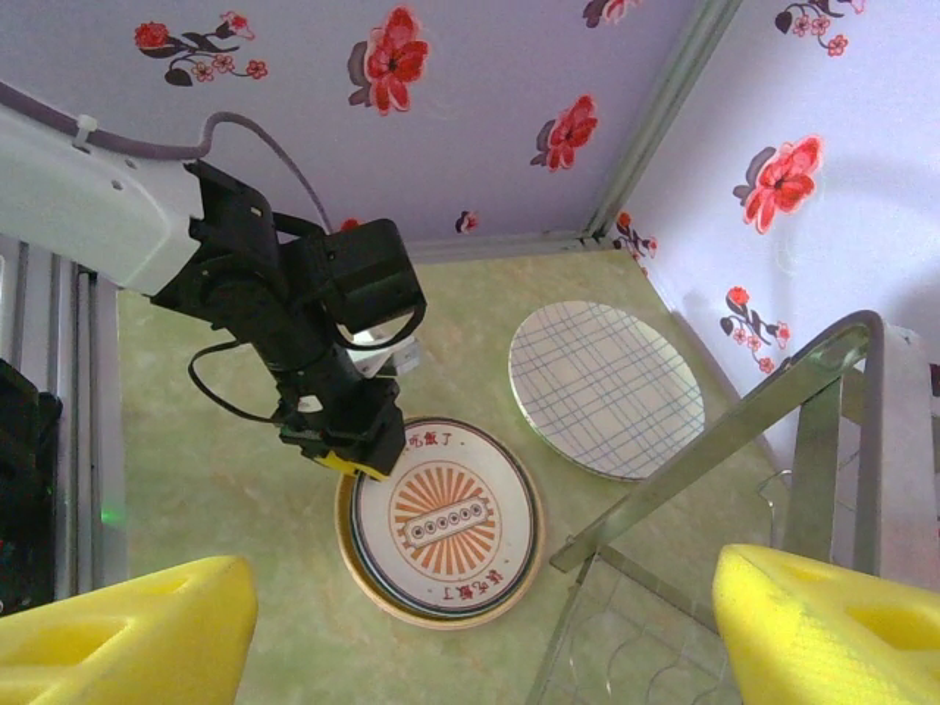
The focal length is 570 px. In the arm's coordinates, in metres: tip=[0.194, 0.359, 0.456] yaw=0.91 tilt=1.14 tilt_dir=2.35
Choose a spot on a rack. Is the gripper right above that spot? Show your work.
Rack: pixel (705, 441)
Spot straight below the gripper: below the picture
Offset right in the picture ≈ 0.193 m
Offset up in the picture ≈ 0.151 m
Picture right, in the arm's axes = (cos(yaw), sin(yaw)) = (cos(0.91), sin(0.91)) = (0.614, 0.790)
Picture up, in the arm's axes = (-sin(yaw), cos(yaw)) = (-0.790, 0.614)
Move = offset right × picture right + offset up × picture up = 0.193 × (0.614, 0.790) + 0.151 × (-0.790, 0.614) = (-0.001, 0.245) m
New position = tip + move = (0.194, 0.359) + (-0.001, 0.245) = (0.193, 0.604) m
Distance to move = √((-0.001)² + 0.245²) = 0.245 m
Lined up (within 0.02 m)? 0.245 ≥ 0.02, so no
